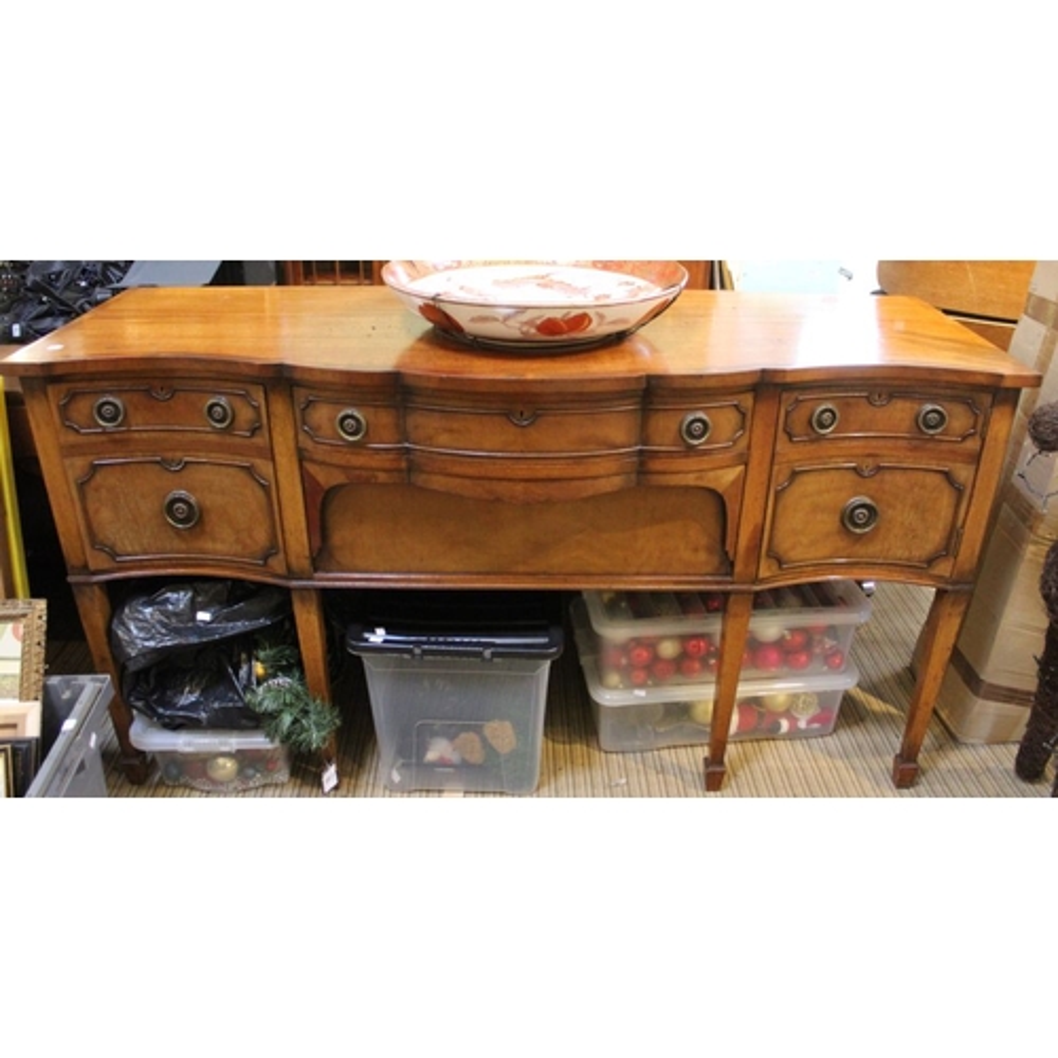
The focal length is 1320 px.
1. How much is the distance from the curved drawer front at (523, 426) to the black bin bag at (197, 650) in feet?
2.7
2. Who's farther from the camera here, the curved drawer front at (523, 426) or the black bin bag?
black bin bag
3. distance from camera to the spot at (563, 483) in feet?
7.3
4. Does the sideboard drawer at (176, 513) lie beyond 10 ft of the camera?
no
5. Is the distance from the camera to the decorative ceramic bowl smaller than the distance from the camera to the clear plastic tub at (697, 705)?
yes
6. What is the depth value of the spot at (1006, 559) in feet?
8.6
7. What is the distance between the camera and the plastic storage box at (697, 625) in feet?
8.5
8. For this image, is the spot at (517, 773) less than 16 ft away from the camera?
yes
